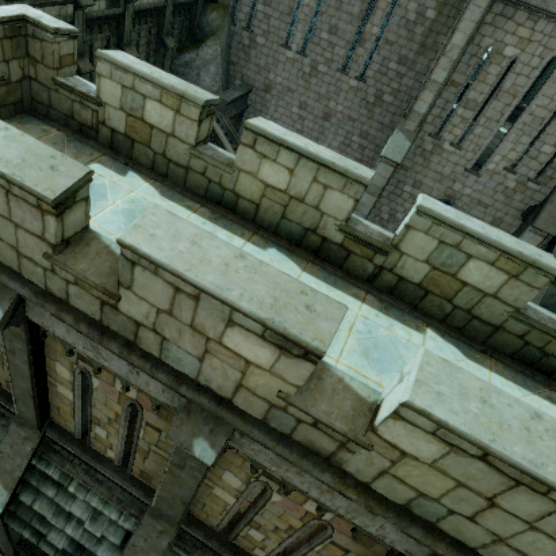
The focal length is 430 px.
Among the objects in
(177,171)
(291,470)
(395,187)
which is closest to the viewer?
(291,470)

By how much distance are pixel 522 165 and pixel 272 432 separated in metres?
18.7

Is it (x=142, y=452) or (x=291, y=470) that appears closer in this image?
(x=291, y=470)

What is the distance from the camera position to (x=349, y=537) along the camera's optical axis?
5875 mm

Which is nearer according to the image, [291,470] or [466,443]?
[466,443]

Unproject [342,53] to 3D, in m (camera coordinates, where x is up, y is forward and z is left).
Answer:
(10.86, 22.61, -2.96)

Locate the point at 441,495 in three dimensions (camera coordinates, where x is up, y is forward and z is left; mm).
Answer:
(-2138, 4324, -1565)

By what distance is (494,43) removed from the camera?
17.6 metres

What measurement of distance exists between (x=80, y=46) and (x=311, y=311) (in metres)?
15.9

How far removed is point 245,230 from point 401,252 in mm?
2506

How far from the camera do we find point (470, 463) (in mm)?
3950

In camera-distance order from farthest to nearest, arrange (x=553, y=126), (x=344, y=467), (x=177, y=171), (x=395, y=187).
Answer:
(x=395, y=187) > (x=553, y=126) > (x=177, y=171) > (x=344, y=467)

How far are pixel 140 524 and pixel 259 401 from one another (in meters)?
4.92

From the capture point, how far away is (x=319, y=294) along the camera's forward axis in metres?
4.25

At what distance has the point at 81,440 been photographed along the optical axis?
25.6ft

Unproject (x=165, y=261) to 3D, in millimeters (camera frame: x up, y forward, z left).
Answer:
(145, 4010, 1079)

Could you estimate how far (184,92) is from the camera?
681cm

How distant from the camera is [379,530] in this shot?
5030mm

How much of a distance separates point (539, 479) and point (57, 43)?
887 cm

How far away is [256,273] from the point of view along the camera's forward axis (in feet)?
13.8

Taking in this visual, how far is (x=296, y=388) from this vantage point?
14.2ft

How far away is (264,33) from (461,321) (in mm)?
21175

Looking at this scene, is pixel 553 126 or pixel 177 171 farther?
pixel 553 126
